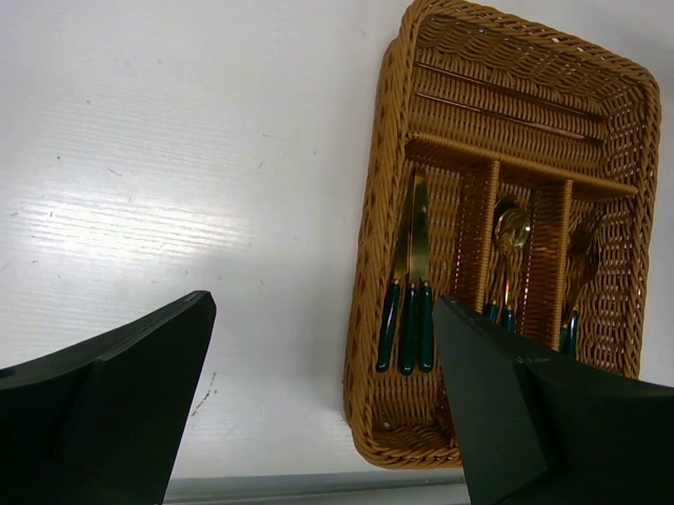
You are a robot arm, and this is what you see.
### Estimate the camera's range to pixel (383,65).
38.1 cm.

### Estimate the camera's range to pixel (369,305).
32.3 cm.

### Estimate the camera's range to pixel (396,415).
38.7 cm.

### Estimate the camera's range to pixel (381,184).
32.6 cm.

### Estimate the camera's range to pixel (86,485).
7.9 cm.

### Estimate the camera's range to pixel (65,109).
31.4 cm.

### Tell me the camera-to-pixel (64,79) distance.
31.4 cm.

